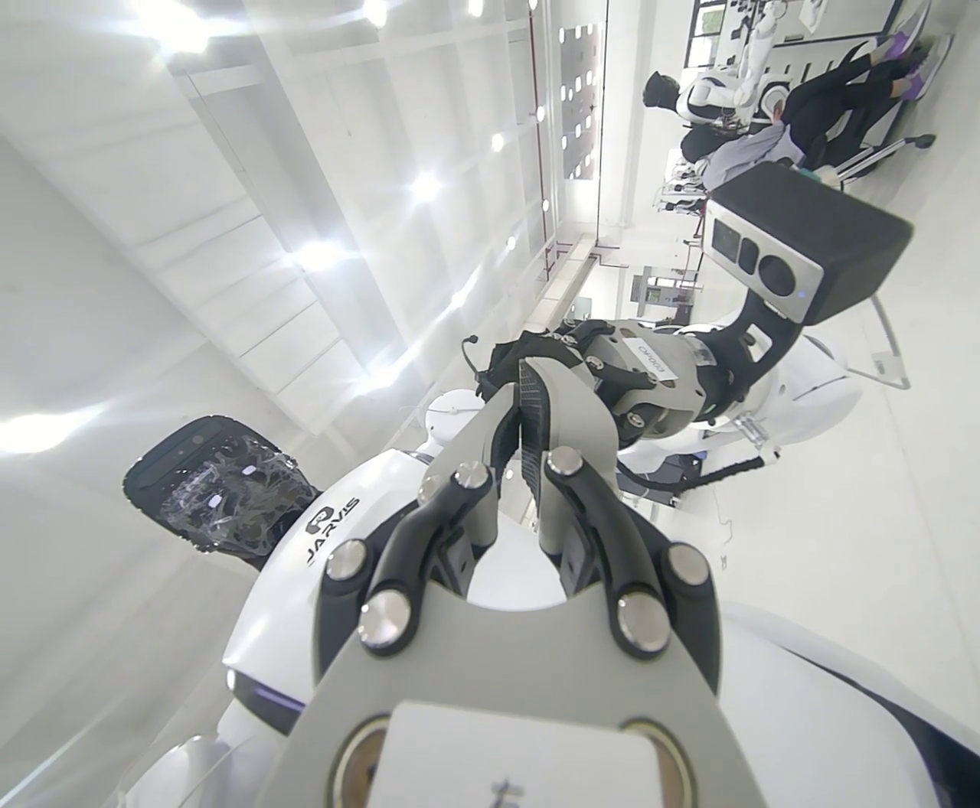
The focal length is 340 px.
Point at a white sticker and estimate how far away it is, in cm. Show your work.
Position in the image: (654, 366)
Edge pixels: (629, 337), (669, 380)
Apparent size = √((669 - 629)² + (380 - 337)²) = 59 px
Actual size ≈ 3.4 cm
Depth = focal length × actual size / apparent size = 340 × 3.4 / 59 = 19.6 cm
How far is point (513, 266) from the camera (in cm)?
569.6
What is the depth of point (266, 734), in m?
0.317
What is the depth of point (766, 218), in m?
0.130
